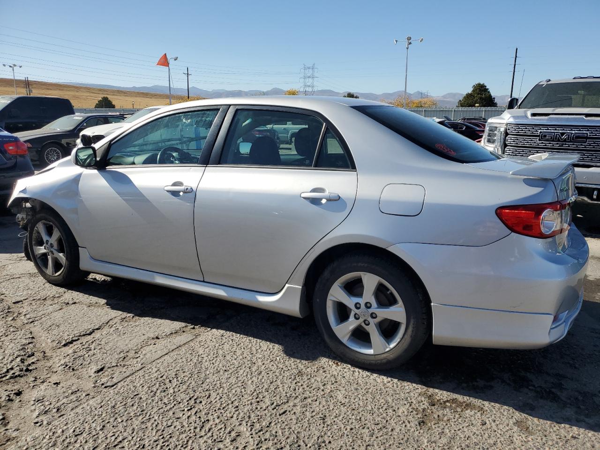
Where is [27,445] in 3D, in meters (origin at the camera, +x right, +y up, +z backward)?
(-1.26, -1.02, -2.23)

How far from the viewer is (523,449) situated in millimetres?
2209

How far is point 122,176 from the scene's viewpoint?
12.1 feet

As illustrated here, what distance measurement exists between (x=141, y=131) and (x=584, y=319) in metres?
3.73

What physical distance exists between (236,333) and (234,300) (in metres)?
0.27

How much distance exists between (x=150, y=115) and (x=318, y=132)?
1.45 m

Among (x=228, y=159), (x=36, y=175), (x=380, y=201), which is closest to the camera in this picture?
(x=380, y=201)

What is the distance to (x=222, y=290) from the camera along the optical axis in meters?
3.32

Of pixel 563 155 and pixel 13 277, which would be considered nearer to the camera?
pixel 563 155

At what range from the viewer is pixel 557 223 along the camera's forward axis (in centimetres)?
251

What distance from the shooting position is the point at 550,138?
6488mm

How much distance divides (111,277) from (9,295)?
85cm

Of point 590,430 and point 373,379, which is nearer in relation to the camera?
point 590,430

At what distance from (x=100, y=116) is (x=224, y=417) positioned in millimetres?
13256

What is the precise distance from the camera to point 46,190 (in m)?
4.05

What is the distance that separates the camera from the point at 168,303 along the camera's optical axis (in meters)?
3.95

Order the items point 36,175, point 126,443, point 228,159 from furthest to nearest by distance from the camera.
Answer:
1. point 36,175
2. point 228,159
3. point 126,443

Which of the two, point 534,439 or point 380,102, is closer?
point 534,439

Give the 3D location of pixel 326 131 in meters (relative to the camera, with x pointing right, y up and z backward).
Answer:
(0.17, 0.59, -3.05)

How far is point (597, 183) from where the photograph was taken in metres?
6.06

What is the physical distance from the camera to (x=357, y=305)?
283 cm

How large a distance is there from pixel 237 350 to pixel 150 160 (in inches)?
63.9

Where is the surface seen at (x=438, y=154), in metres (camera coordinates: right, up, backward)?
(0.80, 0.41, -2.78)
